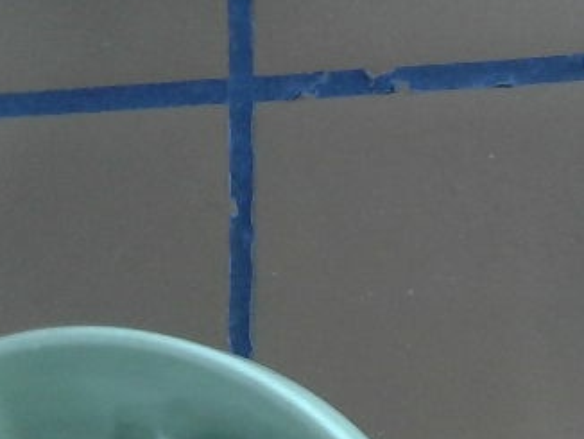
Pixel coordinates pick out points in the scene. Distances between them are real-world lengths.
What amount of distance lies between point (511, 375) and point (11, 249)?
0.198 meters

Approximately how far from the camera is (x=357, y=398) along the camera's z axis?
29.7 cm

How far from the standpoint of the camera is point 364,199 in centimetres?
30.4

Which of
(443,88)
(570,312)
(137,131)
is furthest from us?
(137,131)

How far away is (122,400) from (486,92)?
0.170 metres

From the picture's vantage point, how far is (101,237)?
0.331 m

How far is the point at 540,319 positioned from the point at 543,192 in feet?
0.149

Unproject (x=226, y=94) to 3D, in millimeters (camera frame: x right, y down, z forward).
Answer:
(-24, -48, 323)

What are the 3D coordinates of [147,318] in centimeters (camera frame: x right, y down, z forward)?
(-5.4, 3.7, 32.2)

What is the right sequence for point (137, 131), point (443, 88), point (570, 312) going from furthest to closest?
point (137, 131), point (443, 88), point (570, 312)

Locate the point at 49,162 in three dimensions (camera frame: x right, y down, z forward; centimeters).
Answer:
(-9.4, -2.2, 34.0)

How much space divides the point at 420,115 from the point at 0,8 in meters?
0.176

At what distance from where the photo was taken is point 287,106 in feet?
1.037

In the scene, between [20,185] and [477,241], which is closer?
[477,241]

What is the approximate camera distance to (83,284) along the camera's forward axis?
1.084ft

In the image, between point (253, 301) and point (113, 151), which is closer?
point (253, 301)

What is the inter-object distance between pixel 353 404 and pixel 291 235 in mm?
66

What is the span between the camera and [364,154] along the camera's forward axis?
12.04 inches

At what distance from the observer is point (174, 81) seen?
329 millimetres

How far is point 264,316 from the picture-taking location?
31.0 cm

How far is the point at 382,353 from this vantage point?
0.973 ft
